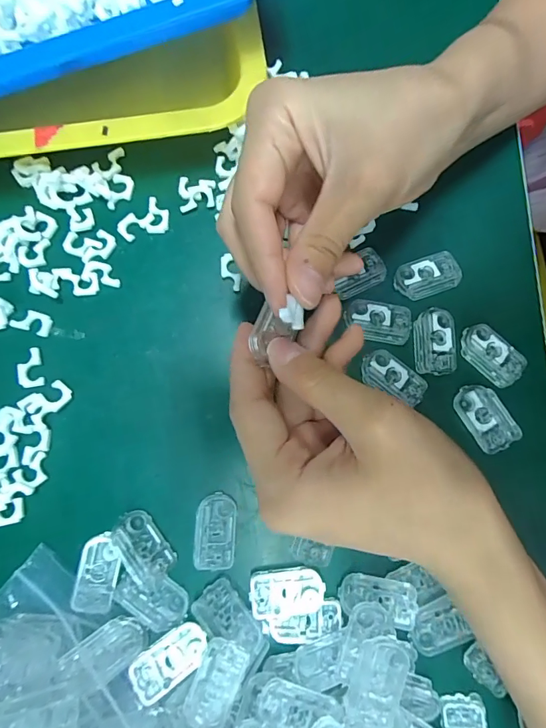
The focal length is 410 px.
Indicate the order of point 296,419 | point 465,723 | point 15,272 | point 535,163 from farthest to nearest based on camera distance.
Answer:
1. point 535,163
2. point 15,272
3. point 465,723
4. point 296,419

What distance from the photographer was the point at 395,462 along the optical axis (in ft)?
0.448

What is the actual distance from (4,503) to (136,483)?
0.066 meters

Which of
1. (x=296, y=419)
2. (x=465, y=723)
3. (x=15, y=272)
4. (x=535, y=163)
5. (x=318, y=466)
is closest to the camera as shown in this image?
(x=318, y=466)

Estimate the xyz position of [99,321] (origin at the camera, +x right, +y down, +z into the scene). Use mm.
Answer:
(-99, -25, 238)

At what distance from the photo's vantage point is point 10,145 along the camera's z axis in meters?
0.221

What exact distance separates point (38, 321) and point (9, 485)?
0.090 m

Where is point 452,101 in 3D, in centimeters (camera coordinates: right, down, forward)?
(6.5, -9.5, 15.1)

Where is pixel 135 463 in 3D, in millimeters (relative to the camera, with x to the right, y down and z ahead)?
(-76, 55, 229)

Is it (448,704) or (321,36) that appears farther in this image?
(321,36)

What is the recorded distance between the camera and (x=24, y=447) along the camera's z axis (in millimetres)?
222

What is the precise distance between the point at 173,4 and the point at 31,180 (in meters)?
0.124

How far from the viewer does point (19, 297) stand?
0.781 ft

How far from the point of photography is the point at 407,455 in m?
0.137

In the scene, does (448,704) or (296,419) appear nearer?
(296,419)

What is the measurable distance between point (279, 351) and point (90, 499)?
13.7cm

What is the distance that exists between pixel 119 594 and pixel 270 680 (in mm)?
84

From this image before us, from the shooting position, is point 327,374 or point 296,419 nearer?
point 327,374

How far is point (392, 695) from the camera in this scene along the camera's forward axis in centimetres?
18.4

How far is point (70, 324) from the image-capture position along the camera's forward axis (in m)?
0.236

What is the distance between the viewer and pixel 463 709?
0.203 m

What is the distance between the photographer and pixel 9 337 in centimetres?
23.3

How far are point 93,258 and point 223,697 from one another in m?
0.235
